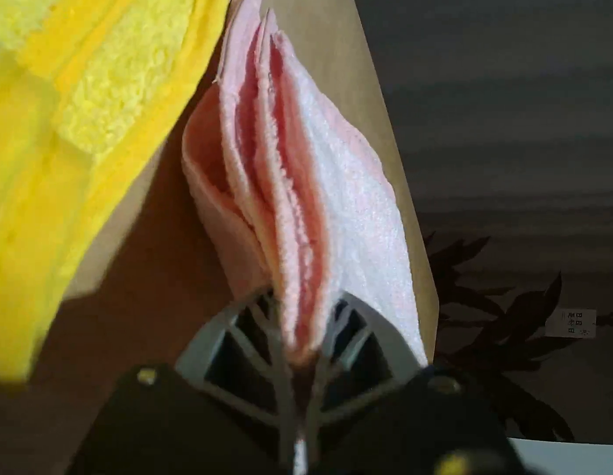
Operator: Tell me the distance from the viewpoint to the spot at pixel (555, 207). (Unit: metres)
Robot: around 1.110 m
Operator: Looking at this photo, what's the depth of the spot at pixel (210, 355)? (Unit: metres)
Robot: around 0.094 m
Operator: What depth does the camera see the spot at pixel (506, 59) at? (Unit: metres)
Robot: around 0.831 m
Operator: Determine the distance from the spot at pixel (607, 363) to the spot at pixel (210, 355). (Unit: metres)
Robot: around 1.260 m
Operator: is the spot at pixel (471, 326) nearer to camera compared to the spot at pixel (335, 80)
Return a boolean.
Robot: false
Operator: What's the distance from my viewpoint to the spot at pixel (607, 363)? (Unit: metres)
Robot: around 1.031 m
